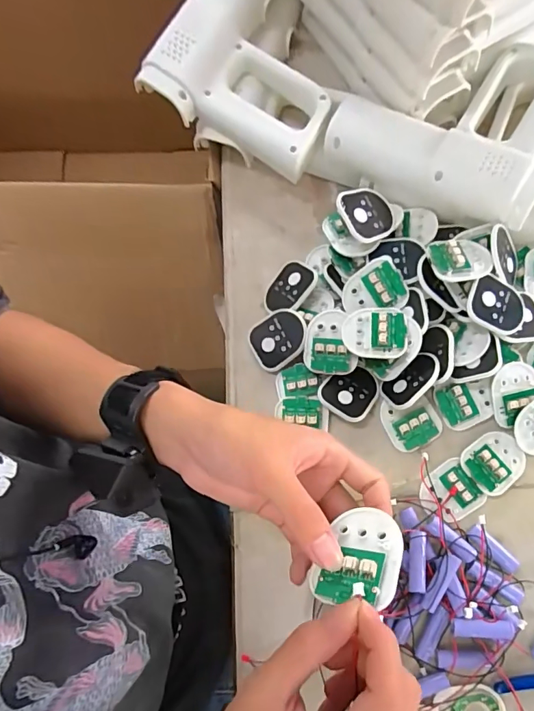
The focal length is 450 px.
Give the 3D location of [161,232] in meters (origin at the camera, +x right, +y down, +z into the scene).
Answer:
(-0.108, -0.126, 0.569)

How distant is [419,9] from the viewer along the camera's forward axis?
16.42 inches

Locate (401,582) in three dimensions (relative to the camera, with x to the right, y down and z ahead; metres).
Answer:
(0.115, 0.193, 0.337)

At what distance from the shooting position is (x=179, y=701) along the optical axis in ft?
1.318

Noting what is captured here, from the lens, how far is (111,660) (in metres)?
0.303

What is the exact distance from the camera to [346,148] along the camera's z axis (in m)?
0.462

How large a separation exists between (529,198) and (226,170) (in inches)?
12.22

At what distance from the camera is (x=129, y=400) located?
297 mm

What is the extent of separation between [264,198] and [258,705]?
473 mm

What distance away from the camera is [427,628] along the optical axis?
32.2 centimetres

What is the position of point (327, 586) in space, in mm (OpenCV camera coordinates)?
(34, 127, 223)

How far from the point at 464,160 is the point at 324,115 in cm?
14.4

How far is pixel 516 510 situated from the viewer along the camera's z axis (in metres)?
0.354

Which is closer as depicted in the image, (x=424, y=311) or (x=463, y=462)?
(x=463, y=462)

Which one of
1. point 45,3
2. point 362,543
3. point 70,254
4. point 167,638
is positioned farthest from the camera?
point 45,3

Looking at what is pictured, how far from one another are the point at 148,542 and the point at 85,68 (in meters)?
0.953

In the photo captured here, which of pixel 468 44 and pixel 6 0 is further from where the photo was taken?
pixel 6 0

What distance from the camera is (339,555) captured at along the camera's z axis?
0.738ft

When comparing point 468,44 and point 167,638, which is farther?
point 468,44

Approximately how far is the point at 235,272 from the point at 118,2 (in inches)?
25.69

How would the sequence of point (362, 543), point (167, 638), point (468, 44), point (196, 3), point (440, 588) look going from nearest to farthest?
point (362, 543) < point (440, 588) < point (167, 638) < point (468, 44) < point (196, 3)

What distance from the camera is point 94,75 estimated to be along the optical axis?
1037mm

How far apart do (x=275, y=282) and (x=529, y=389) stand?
0.862 ft
